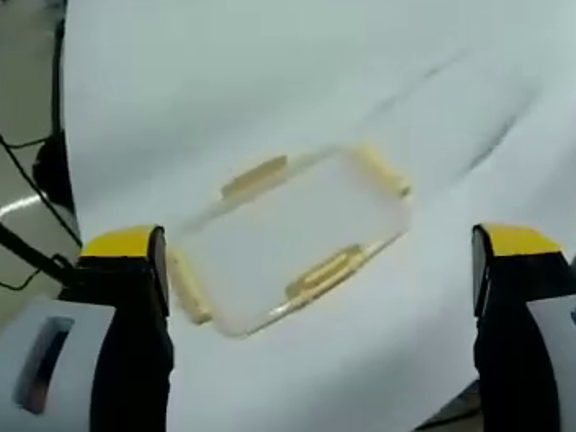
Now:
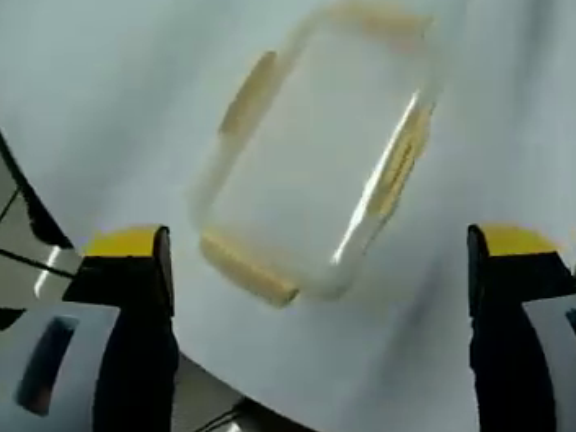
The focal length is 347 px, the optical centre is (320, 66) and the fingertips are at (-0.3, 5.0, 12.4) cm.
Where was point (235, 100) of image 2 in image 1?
[240, 177]
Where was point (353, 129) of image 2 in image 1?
[313, 236]
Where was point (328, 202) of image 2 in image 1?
[268, 274]
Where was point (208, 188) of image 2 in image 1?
[190, 225]
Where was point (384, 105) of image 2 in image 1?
[346, 230]
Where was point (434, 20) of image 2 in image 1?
[411, 193]
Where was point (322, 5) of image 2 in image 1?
[343, 139]
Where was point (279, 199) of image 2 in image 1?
[236, 256]
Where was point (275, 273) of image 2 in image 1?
[202, 297]
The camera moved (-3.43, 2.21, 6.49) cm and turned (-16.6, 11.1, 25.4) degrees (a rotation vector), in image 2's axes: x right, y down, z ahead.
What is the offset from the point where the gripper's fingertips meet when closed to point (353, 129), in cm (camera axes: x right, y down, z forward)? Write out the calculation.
Match in image 1: (313, 236)
Lens distortion: too large to triangulate
Depth ~ 21.2 cm
Right of the camera = (x - centre x) * depth / focal length = (353 - 320) * 21.2 / 347 = 2.0 cm
Down from the camera = (y - centre y) * depth / focal length = (129 - 66) * 21.2 / 347 = 3.8 cm
From the fingertips = (right, down, depth) - fingertips = (2.0, 3.8, 21.2) - (-0.3, 5.0, 12.4) = (2.3, -1.2, 8.8) cm
Between the fingers? no
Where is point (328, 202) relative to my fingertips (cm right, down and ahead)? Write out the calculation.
Match in image 1: (268, 274)
Lens distortion: too large to triangulate
Depth ~ 19.3 cm
Right of the camera ~ 0.5 cm
Down from the camera ~ 8.0 cm
From the fingertips = (right, down, depth) - fingertips = (0.5, 8.0, 19.3) - (-0.3, 5.0, 12.4) = (0.8, 3.0, 6.9) cm
Between the fingers? no
